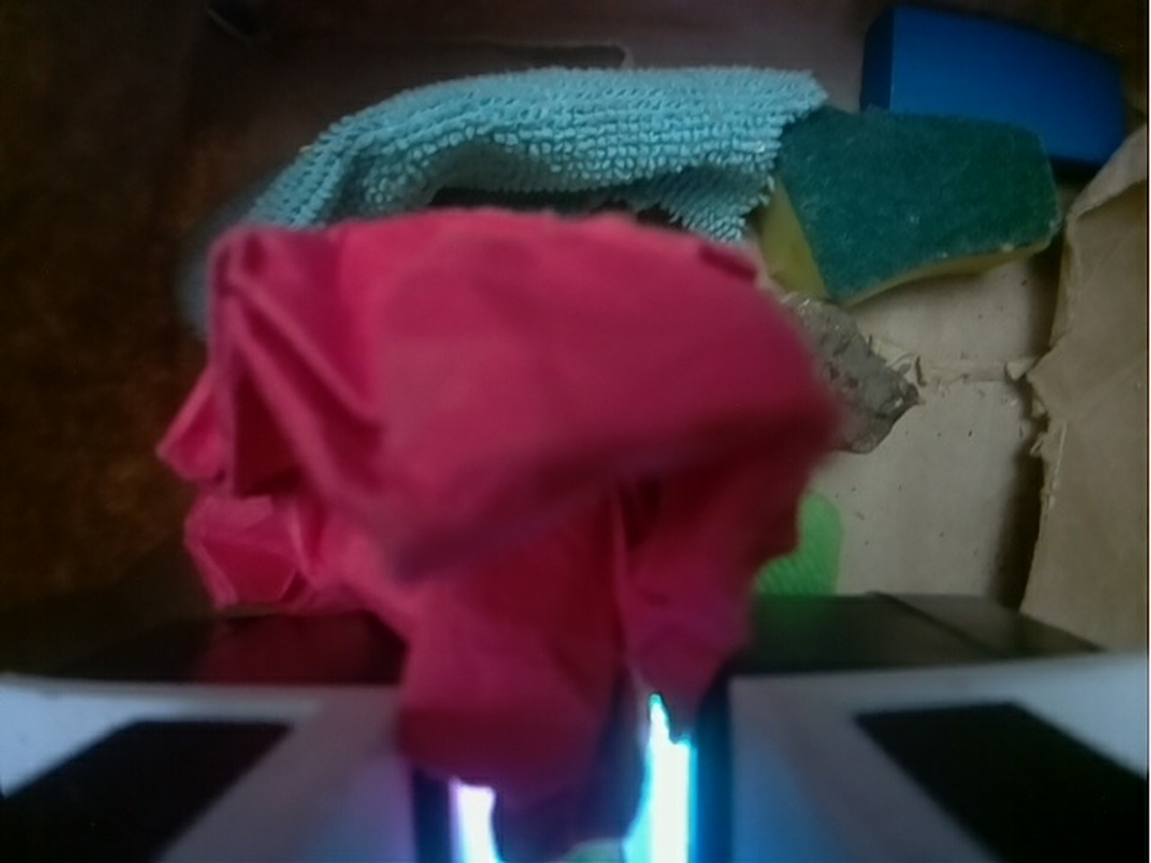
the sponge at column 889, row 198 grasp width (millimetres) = 34
